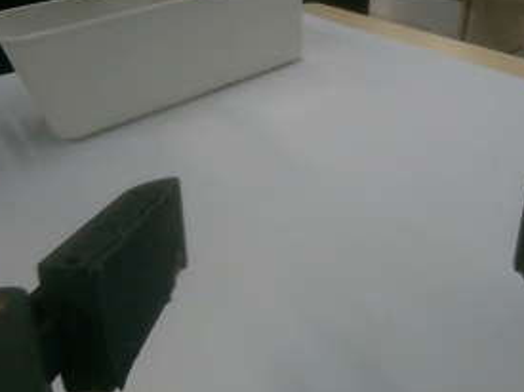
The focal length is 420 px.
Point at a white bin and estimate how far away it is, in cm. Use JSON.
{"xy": [122, 50], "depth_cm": 34.2}
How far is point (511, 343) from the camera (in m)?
0.193
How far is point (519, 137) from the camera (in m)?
0.325
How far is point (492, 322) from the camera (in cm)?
20.2
